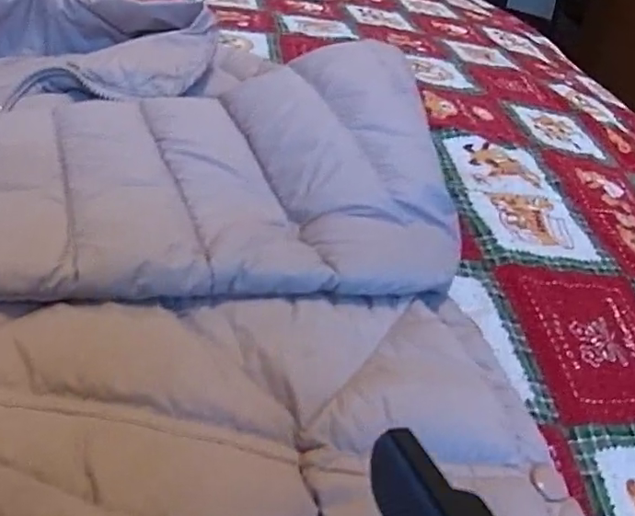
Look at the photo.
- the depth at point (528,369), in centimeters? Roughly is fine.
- 23 centimeters
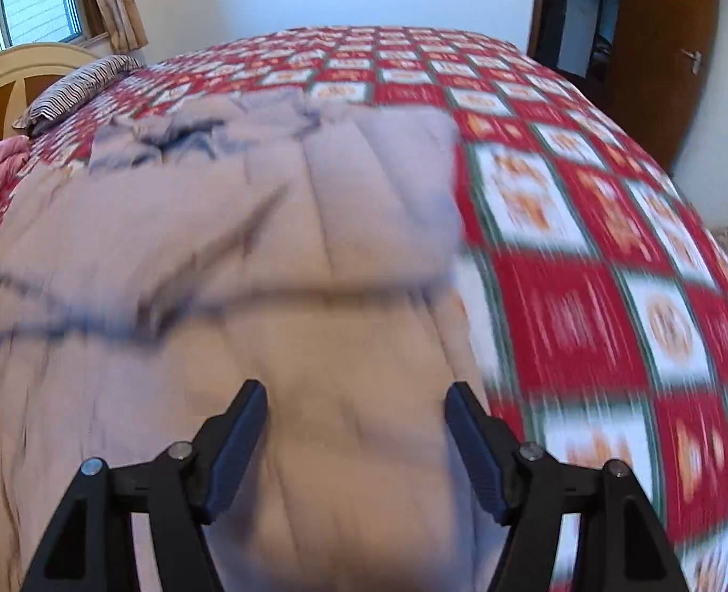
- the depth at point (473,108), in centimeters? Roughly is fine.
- 34 centimeters
